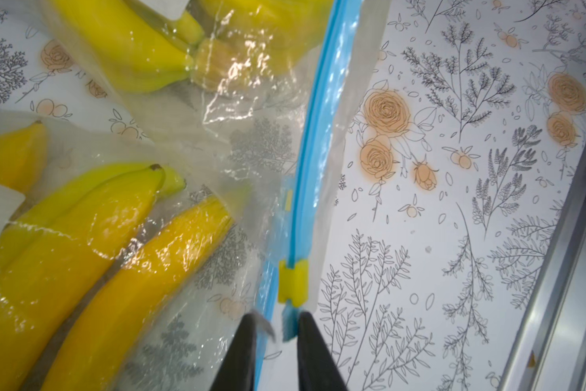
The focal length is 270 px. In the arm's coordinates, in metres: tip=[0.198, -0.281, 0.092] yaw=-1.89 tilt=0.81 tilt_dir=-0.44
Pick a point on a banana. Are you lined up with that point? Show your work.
Banana: pixel (119, 313)
Spot straight below the gripper: (259, 302)
Offset right in the picture ≈ -0.067 m
Offset up in the picture ≈ 0.000 m
Picture right, in the arm's axes = (cos(yaw), sin(yaw)) = (cos(-1.89), sin(-1.89)) = (-0.314, -0.949)
Picture up, in the arm's axes = (-sin(yaw), cos(yaw)) = (0.949, -0.314)
Move = offset right × picture right + offset up × picture up = -0.067 × (-0.314, -0.949) + 0.000 × (0.949, -0.314) = (0.021, 0.064) m
New position = tip + move = (0.198, -0.281) + (0.021, 0.064) = (0.219, -0.217) m
Length of the move = √(0.021² + 0.064²) = 0.067 m
Lined up (within 0.02 m)? 0.067 ≥ 0.02, so no
